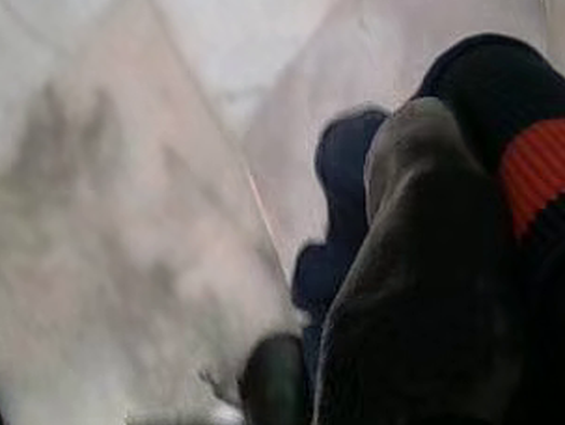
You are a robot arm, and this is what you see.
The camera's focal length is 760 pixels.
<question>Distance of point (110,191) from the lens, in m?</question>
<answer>Maybe 0.695 metres.</answer>
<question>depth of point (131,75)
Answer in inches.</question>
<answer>It's about 27.5 inches away.</answer>
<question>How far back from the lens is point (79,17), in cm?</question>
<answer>Looks like 70.9 centimetres.</answer>
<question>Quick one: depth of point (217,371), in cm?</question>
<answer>Somewhere near 67.4 centimetres.</answer>
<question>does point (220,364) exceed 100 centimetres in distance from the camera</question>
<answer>No</answer>
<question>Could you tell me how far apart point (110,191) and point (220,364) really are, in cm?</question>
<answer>About 18.1 centimetres.</answer>
